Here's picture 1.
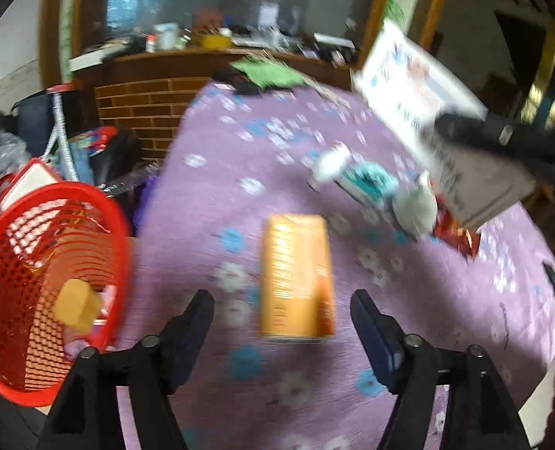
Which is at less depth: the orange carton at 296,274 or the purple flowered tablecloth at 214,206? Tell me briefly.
The orange carton sits closer.
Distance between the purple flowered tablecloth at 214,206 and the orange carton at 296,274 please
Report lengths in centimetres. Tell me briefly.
Just about 10.8cm.
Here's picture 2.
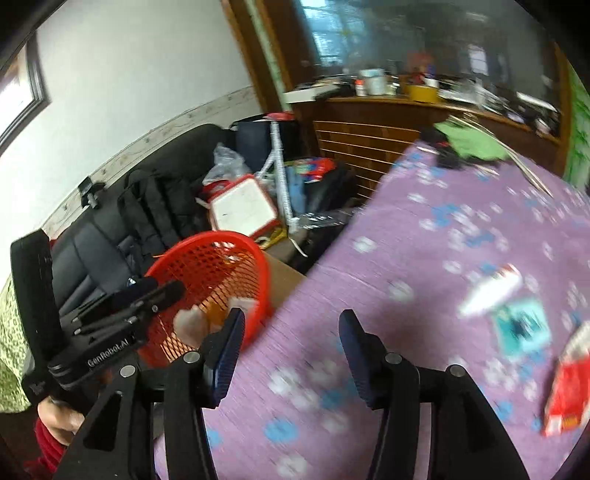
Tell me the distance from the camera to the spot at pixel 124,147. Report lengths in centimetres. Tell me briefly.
Roughly 86.9cm from the viewpoint.
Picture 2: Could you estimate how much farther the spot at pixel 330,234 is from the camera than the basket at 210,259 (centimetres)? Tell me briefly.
It's 50.1cm deeper.
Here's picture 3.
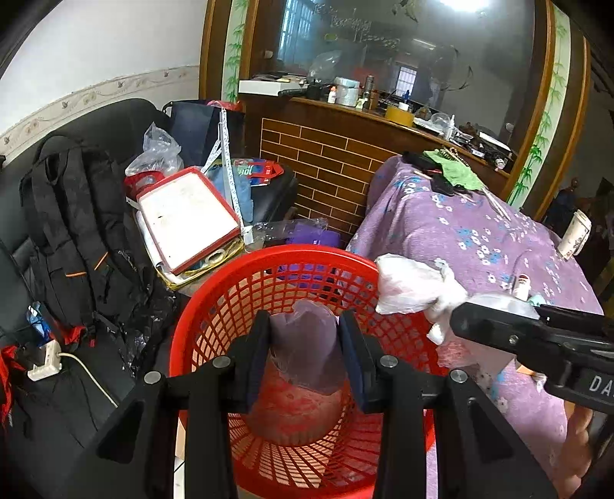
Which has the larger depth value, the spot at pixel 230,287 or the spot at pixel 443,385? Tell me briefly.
It would be the spot at pixel 230,287.
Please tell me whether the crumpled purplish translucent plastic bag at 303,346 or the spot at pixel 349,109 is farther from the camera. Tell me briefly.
The spot at pixel 349,109, it's more distant.
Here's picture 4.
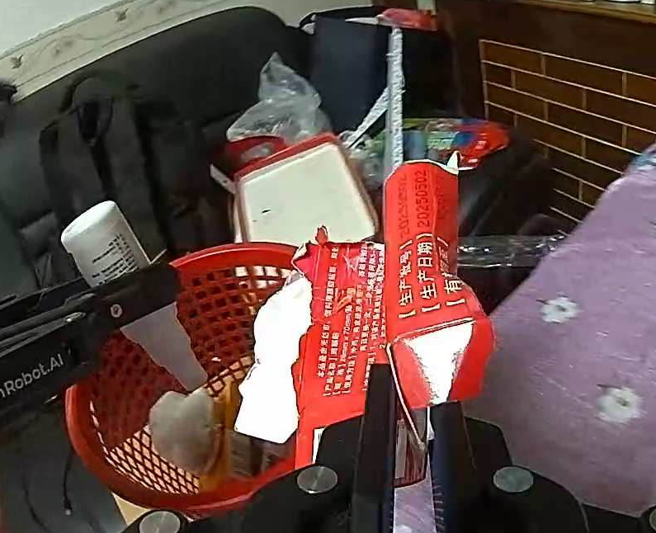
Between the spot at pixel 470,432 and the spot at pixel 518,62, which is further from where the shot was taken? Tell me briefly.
The spot at pixel 518,62 is the more distant one.
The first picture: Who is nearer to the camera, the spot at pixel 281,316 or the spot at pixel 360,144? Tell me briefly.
It's the spot at pixel 281,316.
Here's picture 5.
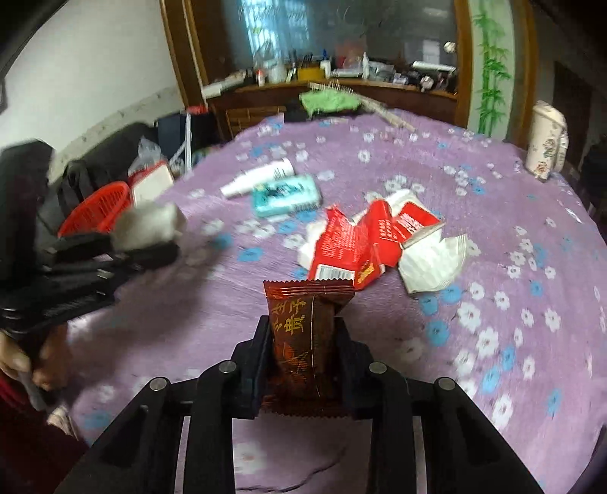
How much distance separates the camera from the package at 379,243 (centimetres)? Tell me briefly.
16.4cm.
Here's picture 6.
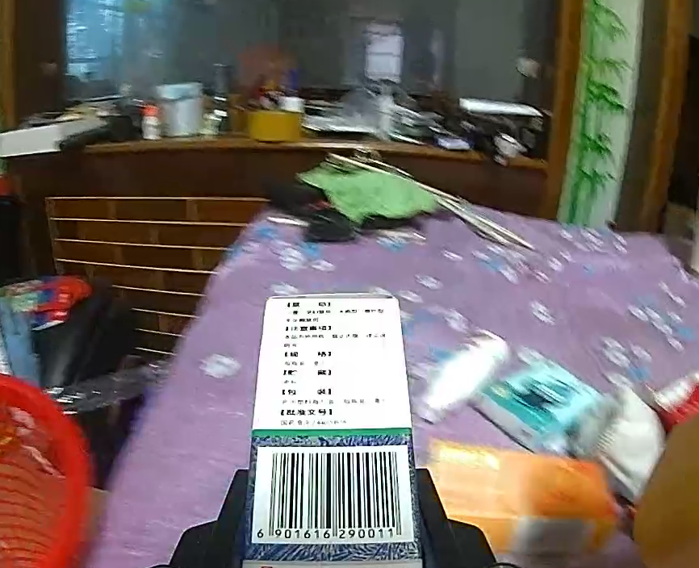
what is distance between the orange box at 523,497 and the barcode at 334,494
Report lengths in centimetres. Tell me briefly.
I get 16.1cm.
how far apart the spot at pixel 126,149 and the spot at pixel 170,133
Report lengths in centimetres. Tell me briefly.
It's about 9.7cm.
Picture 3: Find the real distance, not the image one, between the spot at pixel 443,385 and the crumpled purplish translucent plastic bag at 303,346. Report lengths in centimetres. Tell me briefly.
Roughly 6.5cm in a straight line.
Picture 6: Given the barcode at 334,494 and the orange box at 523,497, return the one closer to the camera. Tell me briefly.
Closer: the barcode
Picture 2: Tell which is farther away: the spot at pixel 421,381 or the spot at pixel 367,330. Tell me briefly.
Farther: the spot at pixel 367,330
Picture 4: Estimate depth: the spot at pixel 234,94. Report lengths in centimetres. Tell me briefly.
It's 112.6cm away.
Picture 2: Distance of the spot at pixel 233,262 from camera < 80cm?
yes
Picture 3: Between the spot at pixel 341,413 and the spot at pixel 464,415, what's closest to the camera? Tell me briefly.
The spot at pixel 464,415 is closer to the camera.
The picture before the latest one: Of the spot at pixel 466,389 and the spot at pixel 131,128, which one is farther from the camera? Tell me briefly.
The spot at pixel 131,128 is more distant.
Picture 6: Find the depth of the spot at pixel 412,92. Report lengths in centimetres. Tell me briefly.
Estimated at 102.2cm.
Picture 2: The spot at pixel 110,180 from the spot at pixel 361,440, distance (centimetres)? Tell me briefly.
The distance is about 137.2cm.
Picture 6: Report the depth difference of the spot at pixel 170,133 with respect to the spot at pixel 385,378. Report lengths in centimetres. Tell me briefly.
Around 84.2cm deeper.
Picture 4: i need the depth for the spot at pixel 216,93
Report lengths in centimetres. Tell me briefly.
The camera is 111.6cm from the spot at pixel 216,93.
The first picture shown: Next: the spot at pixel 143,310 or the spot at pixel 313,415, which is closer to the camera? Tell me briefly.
That's the spot at pixel 313,415.
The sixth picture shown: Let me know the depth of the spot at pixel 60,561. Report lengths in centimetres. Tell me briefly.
Roughly 14.8cm from the viewpoint.
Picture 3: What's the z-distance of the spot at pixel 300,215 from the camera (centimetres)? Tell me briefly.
The depth is 111.3cm.
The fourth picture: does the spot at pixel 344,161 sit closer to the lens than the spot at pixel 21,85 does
yes
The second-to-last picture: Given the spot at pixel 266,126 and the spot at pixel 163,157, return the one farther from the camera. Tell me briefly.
I think the spot at pixel 163,157.
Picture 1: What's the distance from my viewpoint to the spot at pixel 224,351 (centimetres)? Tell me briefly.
Approximately 13.5cm.
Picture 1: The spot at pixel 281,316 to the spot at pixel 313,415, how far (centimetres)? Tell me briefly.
Roughly 7.3cm.
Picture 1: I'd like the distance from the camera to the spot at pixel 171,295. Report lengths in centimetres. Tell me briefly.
The spot at pixel 171,295 sits about 15.3cm away.
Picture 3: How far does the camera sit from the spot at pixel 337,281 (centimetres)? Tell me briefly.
Somewhere near 23.1cm.
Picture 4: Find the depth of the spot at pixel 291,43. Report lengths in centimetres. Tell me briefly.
114.5cm.
